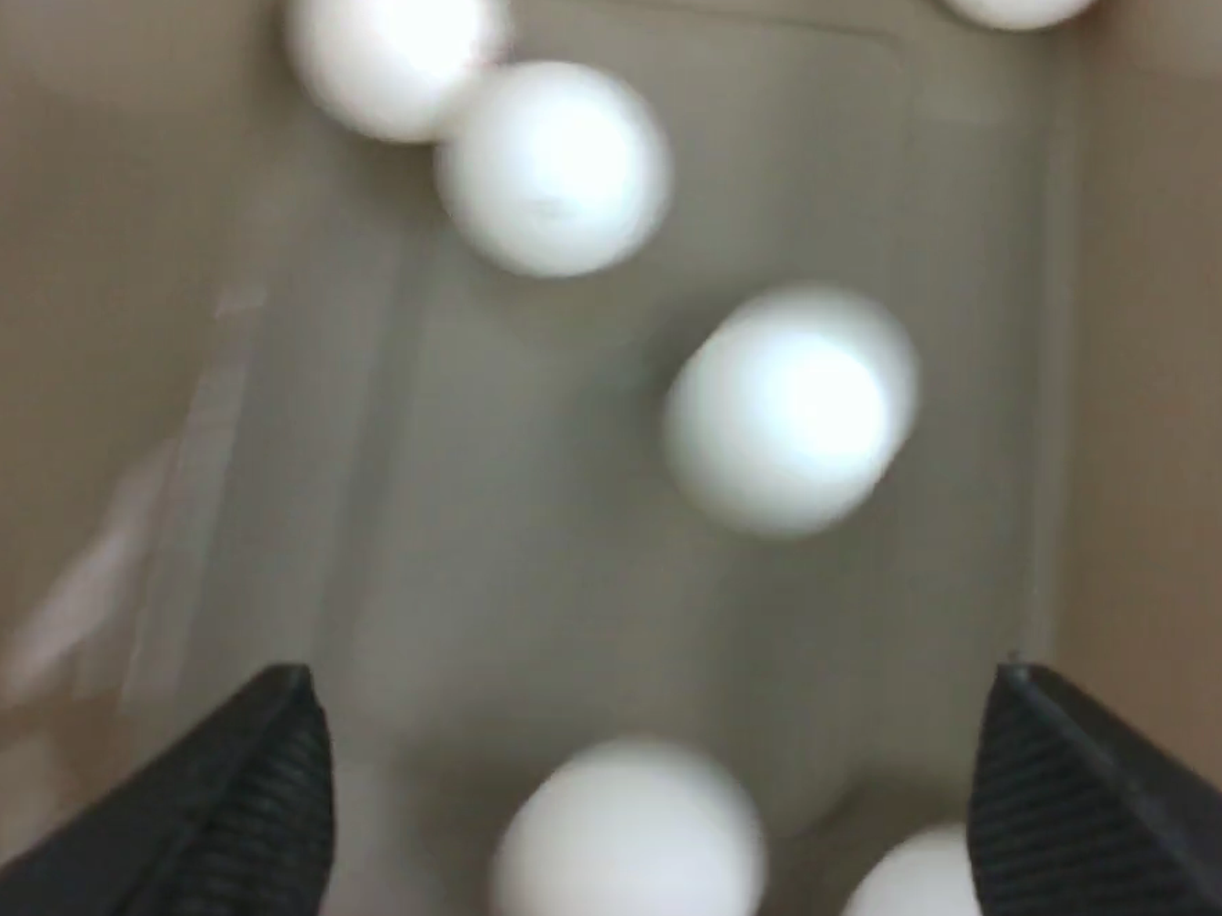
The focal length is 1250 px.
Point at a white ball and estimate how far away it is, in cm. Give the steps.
Position in the image: (552, 155)
Endpoints: (554, 62), (554, 276)
Span in the image = 276 - 62 = 214 px
Actual span: about 4.1 cm
Distance from the camera = focal length * actual span / span in the image = 1250 * 4.1 / 214 = 23.9 cm
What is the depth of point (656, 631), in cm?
23.7
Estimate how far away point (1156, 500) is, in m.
0.208
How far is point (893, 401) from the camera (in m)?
0.218
